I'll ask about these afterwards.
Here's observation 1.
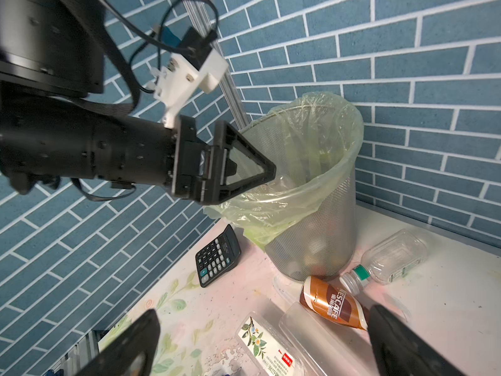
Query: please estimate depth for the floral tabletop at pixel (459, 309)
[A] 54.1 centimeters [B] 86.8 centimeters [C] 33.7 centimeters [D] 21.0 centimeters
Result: C
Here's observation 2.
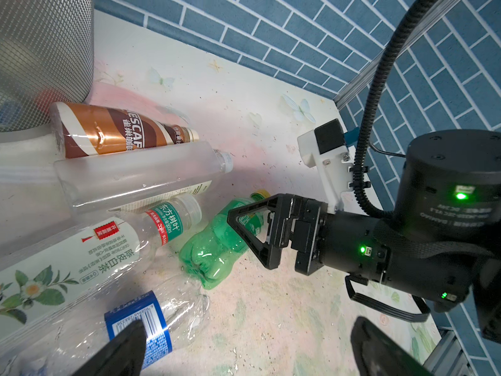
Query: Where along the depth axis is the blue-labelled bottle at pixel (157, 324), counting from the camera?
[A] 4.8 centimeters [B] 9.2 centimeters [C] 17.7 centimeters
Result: C
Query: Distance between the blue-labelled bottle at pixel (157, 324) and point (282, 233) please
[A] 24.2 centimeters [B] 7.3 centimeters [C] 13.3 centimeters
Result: C
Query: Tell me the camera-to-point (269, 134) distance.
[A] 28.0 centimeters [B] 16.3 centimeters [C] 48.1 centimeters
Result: C
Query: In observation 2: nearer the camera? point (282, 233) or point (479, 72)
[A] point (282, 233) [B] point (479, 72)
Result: A
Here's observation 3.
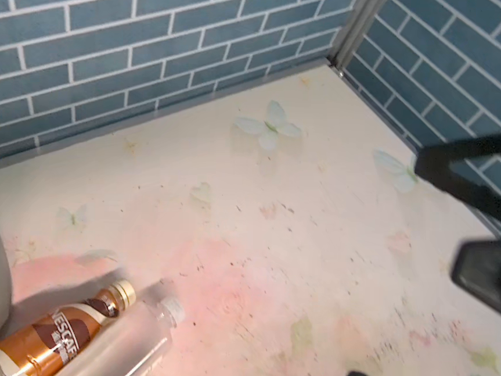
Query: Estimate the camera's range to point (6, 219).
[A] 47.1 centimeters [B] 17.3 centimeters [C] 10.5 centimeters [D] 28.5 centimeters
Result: A
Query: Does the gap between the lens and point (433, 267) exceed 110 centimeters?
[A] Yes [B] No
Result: B
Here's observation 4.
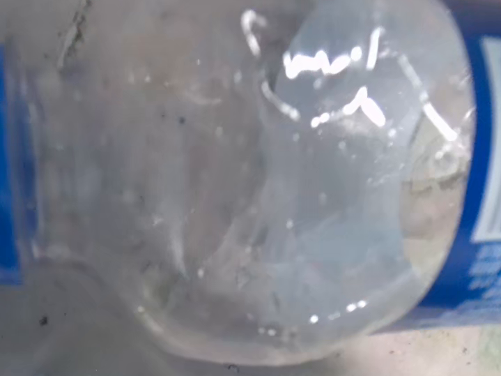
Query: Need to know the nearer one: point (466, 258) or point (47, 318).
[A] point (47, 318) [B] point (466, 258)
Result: B
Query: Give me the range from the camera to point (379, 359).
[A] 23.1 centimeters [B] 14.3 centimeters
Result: B
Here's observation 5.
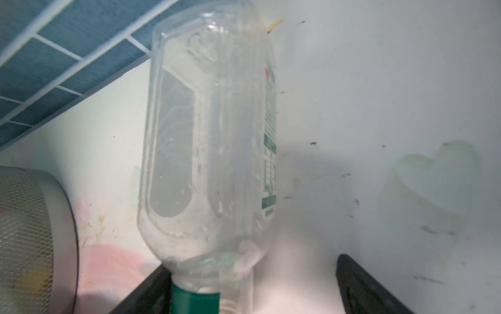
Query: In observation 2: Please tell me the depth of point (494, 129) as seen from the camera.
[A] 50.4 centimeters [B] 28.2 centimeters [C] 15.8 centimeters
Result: A
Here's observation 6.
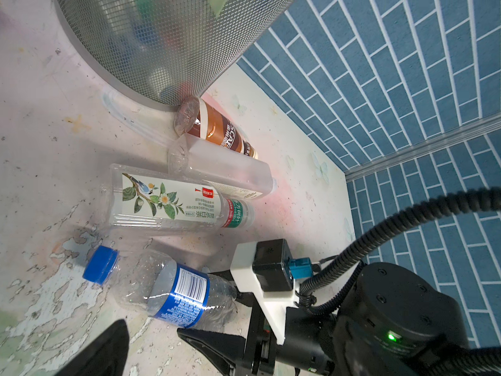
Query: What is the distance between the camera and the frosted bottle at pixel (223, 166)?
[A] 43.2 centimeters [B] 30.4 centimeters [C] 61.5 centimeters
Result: B
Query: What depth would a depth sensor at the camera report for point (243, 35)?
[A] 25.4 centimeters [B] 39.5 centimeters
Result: A
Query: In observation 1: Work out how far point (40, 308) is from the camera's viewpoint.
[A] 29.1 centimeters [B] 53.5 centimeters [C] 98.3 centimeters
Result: B
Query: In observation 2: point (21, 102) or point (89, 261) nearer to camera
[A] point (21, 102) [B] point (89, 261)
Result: B
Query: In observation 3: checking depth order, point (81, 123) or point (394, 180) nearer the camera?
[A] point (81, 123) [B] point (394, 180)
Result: A
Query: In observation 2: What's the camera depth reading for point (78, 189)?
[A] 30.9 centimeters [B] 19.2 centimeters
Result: B
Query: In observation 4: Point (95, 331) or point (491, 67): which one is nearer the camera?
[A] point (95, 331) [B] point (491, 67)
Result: B
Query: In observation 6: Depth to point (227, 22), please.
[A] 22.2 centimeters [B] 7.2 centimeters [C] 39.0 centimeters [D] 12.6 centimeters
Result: A
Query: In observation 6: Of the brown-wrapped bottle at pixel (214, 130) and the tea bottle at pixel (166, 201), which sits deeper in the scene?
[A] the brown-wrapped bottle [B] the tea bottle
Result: A
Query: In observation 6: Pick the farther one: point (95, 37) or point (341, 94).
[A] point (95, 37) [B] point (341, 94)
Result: B
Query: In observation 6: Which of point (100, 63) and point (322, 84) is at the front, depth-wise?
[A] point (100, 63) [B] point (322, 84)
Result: A
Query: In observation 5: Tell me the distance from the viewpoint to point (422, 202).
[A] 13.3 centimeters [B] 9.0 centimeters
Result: B
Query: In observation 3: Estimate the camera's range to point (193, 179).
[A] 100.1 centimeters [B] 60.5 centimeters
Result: B
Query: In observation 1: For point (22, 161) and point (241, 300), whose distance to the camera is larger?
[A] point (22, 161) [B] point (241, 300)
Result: B
